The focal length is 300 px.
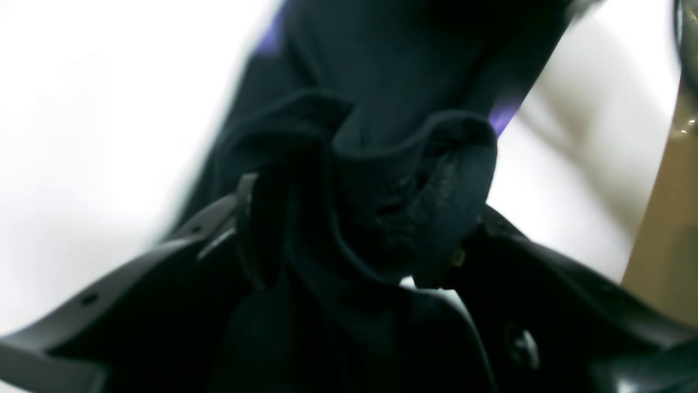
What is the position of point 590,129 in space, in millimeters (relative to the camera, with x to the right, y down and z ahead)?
(190, -56, 237)

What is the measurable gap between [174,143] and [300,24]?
0.397 ft

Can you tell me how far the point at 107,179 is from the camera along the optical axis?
19.9 cm

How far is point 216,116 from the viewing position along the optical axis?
20.4 centimetres

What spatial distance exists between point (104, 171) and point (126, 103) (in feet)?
0.16

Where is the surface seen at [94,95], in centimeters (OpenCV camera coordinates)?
(-18.0, -7.2, 20.2)

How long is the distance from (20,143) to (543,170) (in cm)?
37.9

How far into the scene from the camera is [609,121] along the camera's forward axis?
23.8 centimetres

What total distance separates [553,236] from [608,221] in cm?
4.5

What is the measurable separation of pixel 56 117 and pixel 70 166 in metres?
0.04

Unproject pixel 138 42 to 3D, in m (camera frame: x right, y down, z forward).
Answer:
(-0.151, -0.110, 0.205)

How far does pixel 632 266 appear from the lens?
0.734 ft

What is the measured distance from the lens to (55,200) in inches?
7.71

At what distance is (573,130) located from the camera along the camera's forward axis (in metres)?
0.24

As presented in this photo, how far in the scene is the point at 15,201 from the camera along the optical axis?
0.640 feet

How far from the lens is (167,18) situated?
207mm

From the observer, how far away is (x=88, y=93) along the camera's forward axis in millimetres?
202

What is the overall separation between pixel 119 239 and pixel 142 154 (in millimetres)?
59
